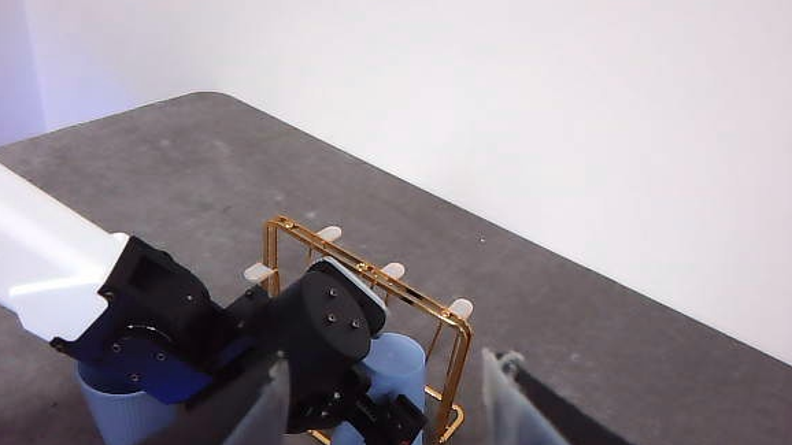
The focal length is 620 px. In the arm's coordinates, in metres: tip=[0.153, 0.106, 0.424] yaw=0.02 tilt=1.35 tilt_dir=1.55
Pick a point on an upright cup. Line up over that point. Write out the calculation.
Upright cup: at (121, 415)
Going straight down, the gripper lands: below the image
Error right in the image ≈ -0.157 m
Error up in the image ≈ 0.245 m
Image right, in the arm's axes = (cos(yaw), sin(yaw)) = (cos(0.02), sin(0.02)) = (1.000, 0.020)
Image up, in the arm's axes = (-sin(yaw), cos(yaw)) = (-0.020, 1.000)
Move = error right × image right + error up × image up = -0.157 × (1.000, 0.020) + 0.245 × (-0.020, 1.000) = (-0.162, 0.242) m
Goal = tip + move = (0.153, 0.106) + (-0.162, 0.242) = (-0.009, 0.348) m
Distance to move = √((-0.162)² + 0.242²) = 0.291 m
Already lined up (within 0.02 m)? 0.291 ≥ 0.02, so no
